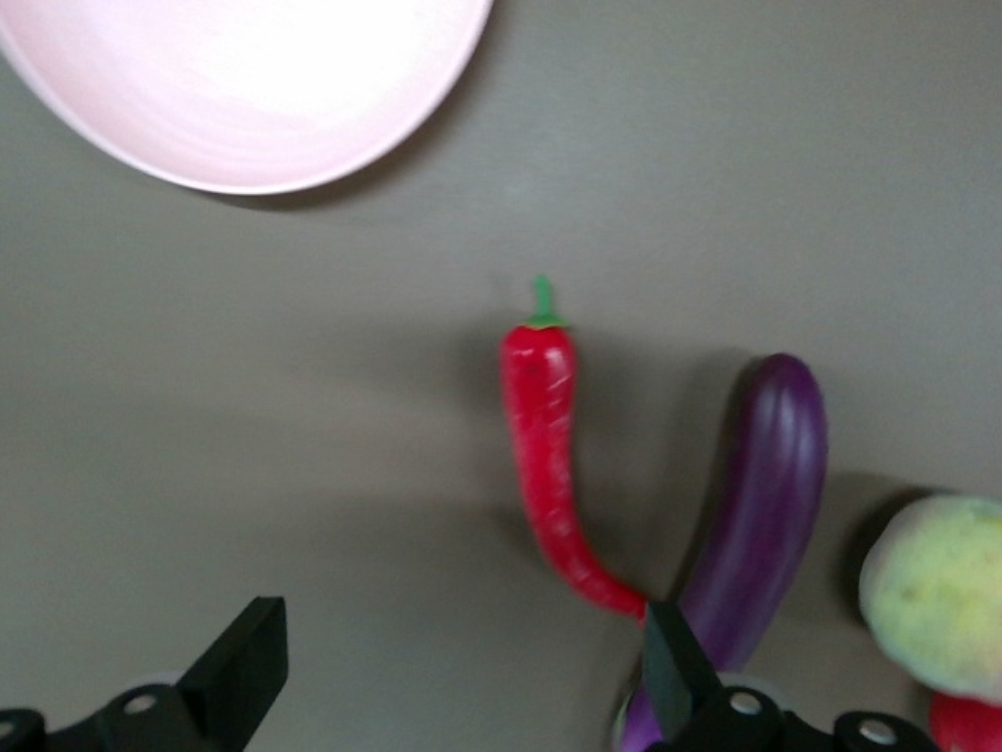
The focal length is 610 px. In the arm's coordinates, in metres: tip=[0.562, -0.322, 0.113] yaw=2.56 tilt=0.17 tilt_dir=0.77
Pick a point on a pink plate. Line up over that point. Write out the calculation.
Pink plate: pixel (237, 94)
Spot straight below the gripper: (493, 450)
Offset right in the image ≈ -0.101 m
Offset up in the image ≈ 0.156 m
Image right, in the arm's axes = (cos(yaw), sin(yaw)) = (cos(2.56), sin(2.56)) = (-0.836, 0.549)
Image up, in the arm's axes = (-sin(yaw), cos(yaw)) = (-0.549, -0.836)
Move = offset right × image right + offset up × image up = -0.101 × (-0.836, 0.549) + 0.156 × (-0.549, -0.836) = (-0.001, -0.186) m
Target = tip + move = (0.562, -0.322) + (-0.001, -0.186) = (0.561, -0.508) m
Distance to move = √((-0.001)² + (-0.186)²) = 0.186 m
Lined up before moving (within 0.02 m)? 0.186 ≥ 0.02, so no
